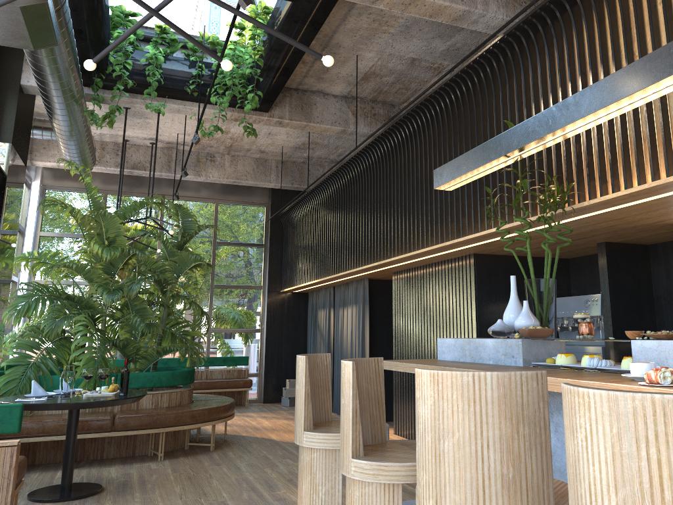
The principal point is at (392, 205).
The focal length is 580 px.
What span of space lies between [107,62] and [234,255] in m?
5.55

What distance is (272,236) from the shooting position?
11.4 m

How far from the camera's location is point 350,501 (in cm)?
253

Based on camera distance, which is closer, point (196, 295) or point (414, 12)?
point (414, 12)

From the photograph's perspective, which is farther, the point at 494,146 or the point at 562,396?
the point at 494,146

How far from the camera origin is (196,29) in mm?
7569

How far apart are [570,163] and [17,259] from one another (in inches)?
264

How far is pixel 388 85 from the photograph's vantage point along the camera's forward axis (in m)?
7.72

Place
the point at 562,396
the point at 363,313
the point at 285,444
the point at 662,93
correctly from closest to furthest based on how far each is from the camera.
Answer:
the point at 562,396 < the point at 662,93 < the point at 285,444 < the point at 363,313

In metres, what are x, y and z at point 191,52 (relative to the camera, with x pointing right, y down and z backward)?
(-2.59, -1.97, -7.52)

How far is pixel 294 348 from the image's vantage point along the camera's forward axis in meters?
11.1

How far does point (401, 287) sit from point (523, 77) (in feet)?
12.1

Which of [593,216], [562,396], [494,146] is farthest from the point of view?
[593,216]

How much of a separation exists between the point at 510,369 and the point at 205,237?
9078 millimetres

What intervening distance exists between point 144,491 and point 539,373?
4.20 m

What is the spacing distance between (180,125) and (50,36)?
4903 mm

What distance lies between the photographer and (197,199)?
1108 cm

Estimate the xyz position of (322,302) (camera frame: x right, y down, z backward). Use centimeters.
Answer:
(-123, 170, -1030)

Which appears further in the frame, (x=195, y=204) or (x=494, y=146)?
(x=195, y=204)

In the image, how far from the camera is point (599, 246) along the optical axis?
17.4 feet

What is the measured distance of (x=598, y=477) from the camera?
1.22 metres

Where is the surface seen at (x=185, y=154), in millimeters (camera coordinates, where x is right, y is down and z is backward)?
(-3674, -903, -10346)

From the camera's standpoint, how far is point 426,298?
681 cm
